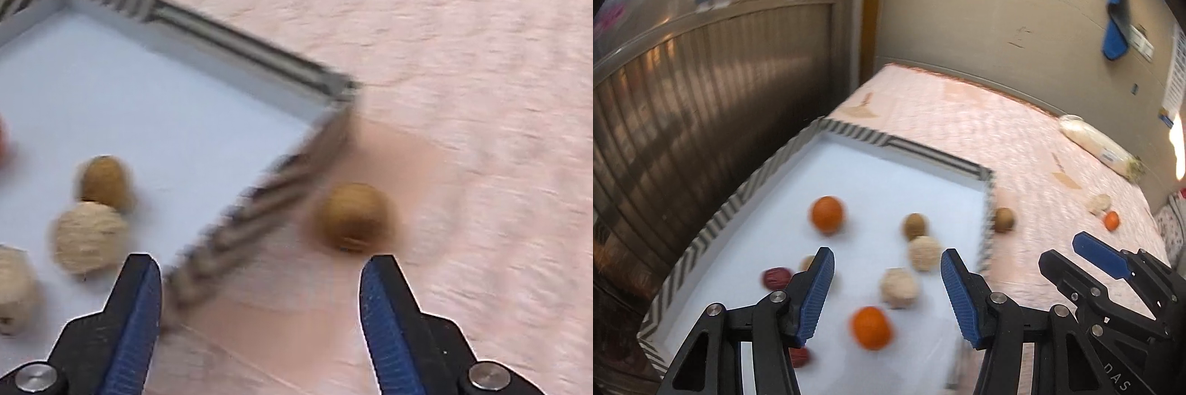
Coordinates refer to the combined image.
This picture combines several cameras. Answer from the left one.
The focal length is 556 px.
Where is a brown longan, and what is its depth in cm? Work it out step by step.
Location: (353, 214)
Edge pixels: (348, 254), (361, 182)
Apparent span = √((361 - 348)² + (254 - 182)²) = 73 px
True span ≈ 2.8 cm
Depth = focal length × true span / apparent span = 556 × 2.8 / 73 = 21.3 cm
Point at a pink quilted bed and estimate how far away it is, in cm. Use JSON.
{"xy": [563, 68], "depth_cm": 28.8}
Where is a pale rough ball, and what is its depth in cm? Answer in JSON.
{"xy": [90, 237], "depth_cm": 19.5}
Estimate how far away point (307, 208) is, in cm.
22.7
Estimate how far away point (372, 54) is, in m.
0.304
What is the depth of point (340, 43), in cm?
31.1
